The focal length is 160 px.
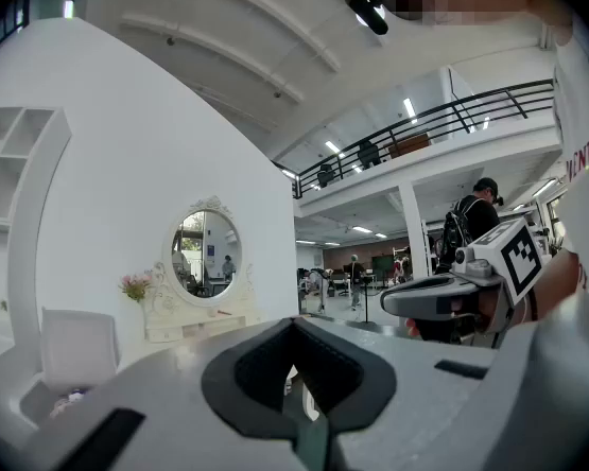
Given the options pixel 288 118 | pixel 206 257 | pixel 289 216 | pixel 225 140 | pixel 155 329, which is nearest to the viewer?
pixel 155 329

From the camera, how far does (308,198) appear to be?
12.429ft

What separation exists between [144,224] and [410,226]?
3109 millimetres

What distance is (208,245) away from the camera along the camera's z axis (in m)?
1.005

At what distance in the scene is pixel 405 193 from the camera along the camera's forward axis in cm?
235.4

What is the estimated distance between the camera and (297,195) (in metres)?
4.126

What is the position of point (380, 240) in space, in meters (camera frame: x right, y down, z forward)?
(3.364, 0.172, 5.890)

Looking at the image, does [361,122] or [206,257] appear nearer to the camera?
[206,257]

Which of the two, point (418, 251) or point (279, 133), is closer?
point (418, 251)

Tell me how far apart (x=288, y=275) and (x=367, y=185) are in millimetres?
2463

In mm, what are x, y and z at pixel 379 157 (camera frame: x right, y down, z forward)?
(1890, -1743, 3175)

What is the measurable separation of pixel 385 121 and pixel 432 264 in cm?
428.3

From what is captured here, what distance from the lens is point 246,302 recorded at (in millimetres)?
1074

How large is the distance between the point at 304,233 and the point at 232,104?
4.337 m

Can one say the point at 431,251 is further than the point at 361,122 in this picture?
No

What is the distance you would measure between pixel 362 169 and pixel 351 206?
35.90 inches

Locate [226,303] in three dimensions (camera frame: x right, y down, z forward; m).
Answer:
(-0.451, 0.457, 0.966)

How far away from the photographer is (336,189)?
329.7cm

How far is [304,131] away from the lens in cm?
399.3

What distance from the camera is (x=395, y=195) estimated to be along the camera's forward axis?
3.271 meters

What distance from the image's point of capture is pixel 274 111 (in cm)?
402.8

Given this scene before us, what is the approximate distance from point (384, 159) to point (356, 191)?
1.182m

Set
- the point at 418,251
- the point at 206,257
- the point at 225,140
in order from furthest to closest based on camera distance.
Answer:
the point at 418,251 → the point at 225,140 → the point at 206,257
